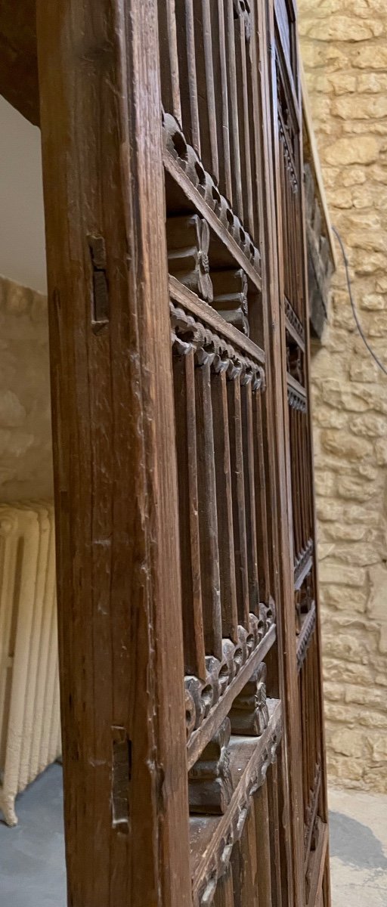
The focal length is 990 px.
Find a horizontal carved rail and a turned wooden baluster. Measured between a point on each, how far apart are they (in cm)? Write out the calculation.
Horizontal carved rail: pixel (208, 201), depth ≈ 110.7 cm
Turned wooden baluster: pixel (190, 515), depth ≈ 101.5 cm
Offset across the image ≈ 34.5 cm
Depth offset = 110.7 - 101.5 = 9.2 cm
Straight-line distance = sqrt(offset across the image^2 + depth offset^2) = sqrt(34.5^2 + 9.2^2) = 35.7 cm
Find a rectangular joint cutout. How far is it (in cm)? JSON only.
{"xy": [121, 779], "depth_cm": 82.0}
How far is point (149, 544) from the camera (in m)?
0.83
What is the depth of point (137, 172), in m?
0.84
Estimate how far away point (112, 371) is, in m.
0.83
